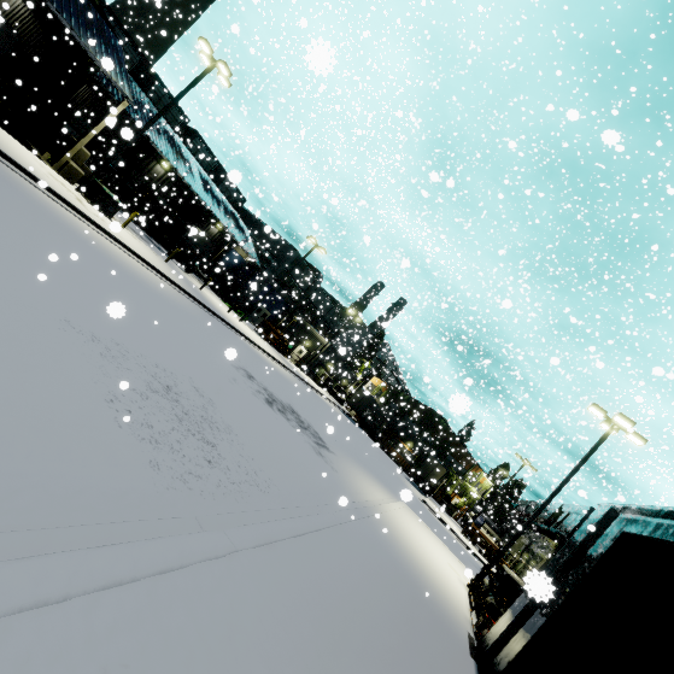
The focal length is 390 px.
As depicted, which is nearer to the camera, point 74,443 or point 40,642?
point 40,642

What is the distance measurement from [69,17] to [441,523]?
139 ft

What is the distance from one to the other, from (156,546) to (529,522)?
707 inches

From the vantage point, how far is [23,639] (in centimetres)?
226

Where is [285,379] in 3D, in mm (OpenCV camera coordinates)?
(-3884, 3094, 28394)

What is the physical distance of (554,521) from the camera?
46219 millimetres

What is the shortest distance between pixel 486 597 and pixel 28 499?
15.2m

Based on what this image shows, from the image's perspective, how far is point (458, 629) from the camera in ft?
33.0

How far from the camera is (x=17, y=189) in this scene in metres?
11.5

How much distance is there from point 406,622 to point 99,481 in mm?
6474

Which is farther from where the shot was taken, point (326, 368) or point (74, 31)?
point (326, 368)

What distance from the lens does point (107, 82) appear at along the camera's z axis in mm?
25453

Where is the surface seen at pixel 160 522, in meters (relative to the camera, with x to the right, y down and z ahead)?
(-2.03, 2.13, 4.41)

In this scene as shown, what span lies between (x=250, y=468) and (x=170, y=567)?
4697 millimetres

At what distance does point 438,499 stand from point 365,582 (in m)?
55.8

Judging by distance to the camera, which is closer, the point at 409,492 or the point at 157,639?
the point at 157,639

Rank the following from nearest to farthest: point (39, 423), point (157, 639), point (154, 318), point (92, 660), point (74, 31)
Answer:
1. point (92, 660)
2. point (157, 639)
3. point (39, 423)
4. point (154, 318)
5. point (74, 31)

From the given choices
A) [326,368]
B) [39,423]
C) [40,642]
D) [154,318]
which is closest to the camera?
[40,642]

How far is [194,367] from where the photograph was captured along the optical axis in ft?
37.1

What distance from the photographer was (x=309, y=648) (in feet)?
14.4

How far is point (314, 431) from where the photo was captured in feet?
64.0

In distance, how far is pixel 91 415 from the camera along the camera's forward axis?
5152mm

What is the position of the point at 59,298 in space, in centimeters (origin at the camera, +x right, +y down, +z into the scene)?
(-547, -76, 748)
